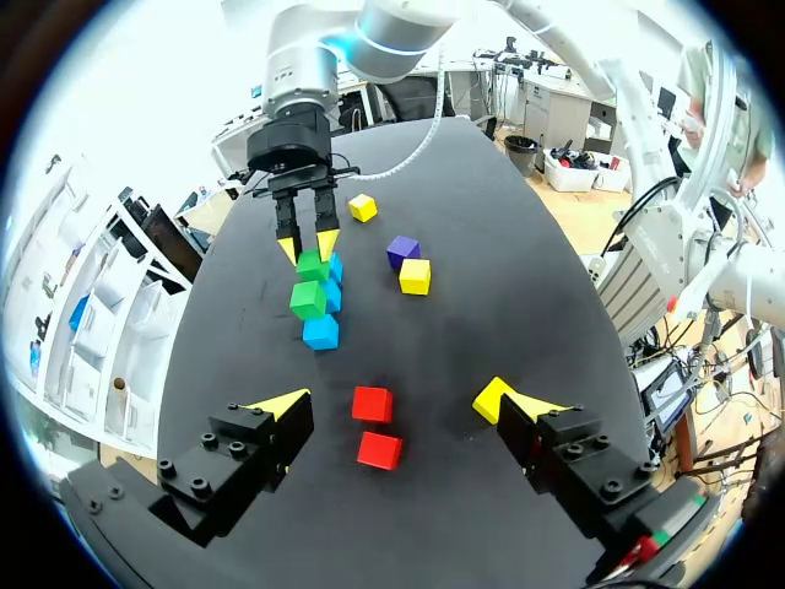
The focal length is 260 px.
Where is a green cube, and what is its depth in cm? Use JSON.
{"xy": [309, 297], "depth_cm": 25.5}
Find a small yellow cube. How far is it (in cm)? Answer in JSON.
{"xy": [415, 270], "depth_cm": 29.2}
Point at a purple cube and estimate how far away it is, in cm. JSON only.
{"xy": [405, 248], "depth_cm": 31.2}
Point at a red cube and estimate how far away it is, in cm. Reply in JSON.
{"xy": [380, 450], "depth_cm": 19.2}
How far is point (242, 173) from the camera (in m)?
2.11
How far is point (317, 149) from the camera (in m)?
0.22
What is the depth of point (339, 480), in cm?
20.3
